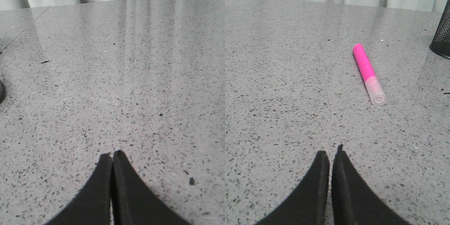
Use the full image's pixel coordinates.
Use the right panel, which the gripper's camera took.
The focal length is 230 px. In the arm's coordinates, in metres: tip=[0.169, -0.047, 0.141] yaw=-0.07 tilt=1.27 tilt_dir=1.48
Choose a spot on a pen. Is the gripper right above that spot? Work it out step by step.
Pen: at (368, 73)
Going straight down, the gripper lands at: (323, 212)
Offset right in the picture ~ 0.046 m
Offset up in the picture ~ 0.162 m
Picture right, in the arm's axes = (cos(yaw), sin(yaw)) = (cos(-0.07), sin(-0.07)) = (0.998, -0.070)
Picture up, in the arm's axes = (-sin(yaw), cos(yaw)) = (0.070, 0.998)
Move = offset right * picture right + offset up * picture up = 0.046 * (0.998, -0.070) + 0.162 * (0.070, 0.998) = (0.057, 0.158) m
New position = tip + move = (0.169, -0.047) + (0.057, 0.158) = (0.226, 0.111) m
Length of the move = sqrt(0.057**2 + 0.158**2) = 0.168 m
Lined up (within 0.02 m)? 0.168 >= 0.02, so no
